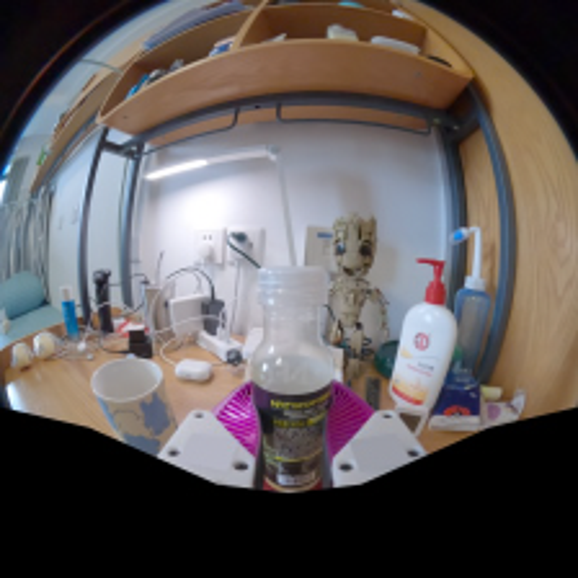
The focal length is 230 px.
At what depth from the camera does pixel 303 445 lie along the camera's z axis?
105mm

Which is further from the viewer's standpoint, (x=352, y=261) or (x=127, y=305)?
(x=127, y=305)

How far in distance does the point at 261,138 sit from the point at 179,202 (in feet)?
0.872

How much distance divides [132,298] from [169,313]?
0.283 meters

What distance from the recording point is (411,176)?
0.399 meters

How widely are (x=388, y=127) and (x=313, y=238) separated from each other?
10.20 inches

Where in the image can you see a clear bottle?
(292, 375)

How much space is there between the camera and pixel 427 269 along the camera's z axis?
1.393ft

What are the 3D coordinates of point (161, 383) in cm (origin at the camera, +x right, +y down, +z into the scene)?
(-11.6, 8.5, 16.4)

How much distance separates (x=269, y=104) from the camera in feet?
1.029

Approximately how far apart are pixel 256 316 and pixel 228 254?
0.155m

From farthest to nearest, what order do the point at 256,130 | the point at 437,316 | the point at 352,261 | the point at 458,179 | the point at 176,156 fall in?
the point at 176,156 → the point at 256,130 → the point at 458,179 → the point at 352,261 → the point at 437,316

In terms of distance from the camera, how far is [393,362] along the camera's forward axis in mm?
317

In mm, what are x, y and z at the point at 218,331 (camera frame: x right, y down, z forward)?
(-135, 82, 401)

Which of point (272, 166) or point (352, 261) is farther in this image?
point (272, 166)

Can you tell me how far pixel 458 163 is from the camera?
0.323 metres

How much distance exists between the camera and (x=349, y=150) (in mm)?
415

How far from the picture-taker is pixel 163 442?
147mm
